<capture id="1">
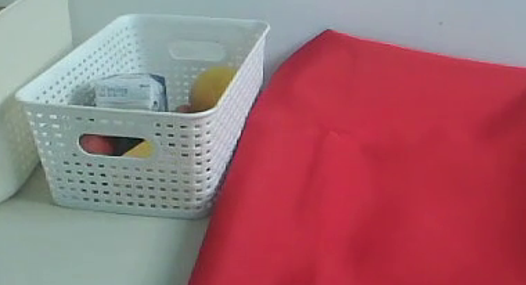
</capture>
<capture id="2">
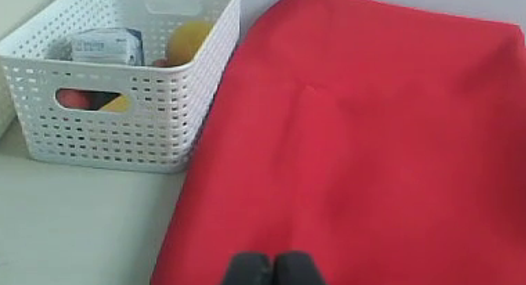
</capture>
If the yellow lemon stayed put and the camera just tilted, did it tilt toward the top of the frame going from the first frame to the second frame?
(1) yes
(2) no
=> 2
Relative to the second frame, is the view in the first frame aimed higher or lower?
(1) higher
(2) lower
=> 1
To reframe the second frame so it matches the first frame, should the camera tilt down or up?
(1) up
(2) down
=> 1
